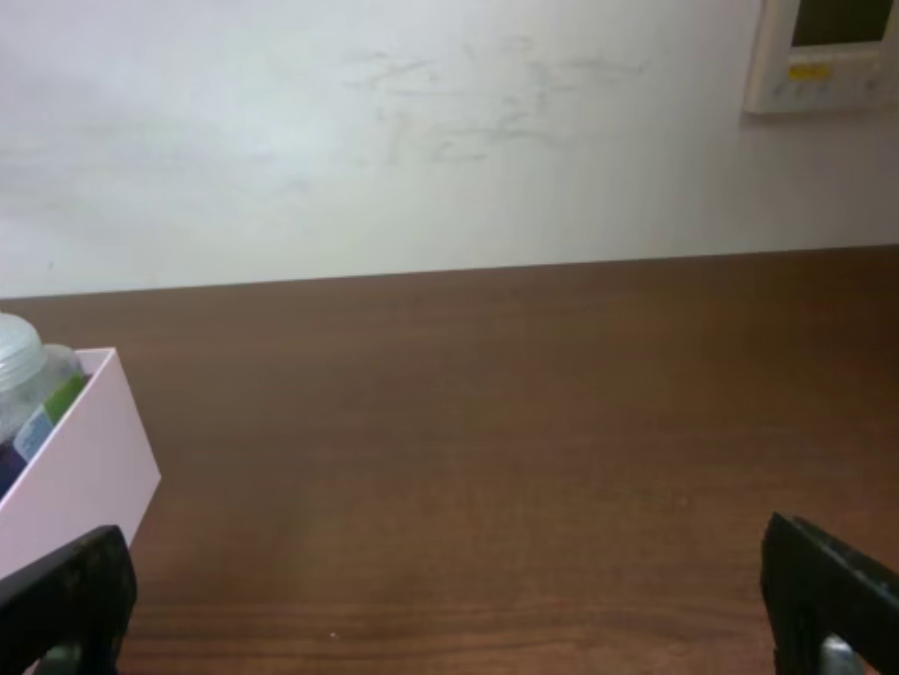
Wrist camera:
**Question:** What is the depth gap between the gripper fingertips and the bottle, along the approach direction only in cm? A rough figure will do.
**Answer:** around 16 centimeters

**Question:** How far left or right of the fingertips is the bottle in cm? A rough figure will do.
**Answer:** 18 centimeters to the left

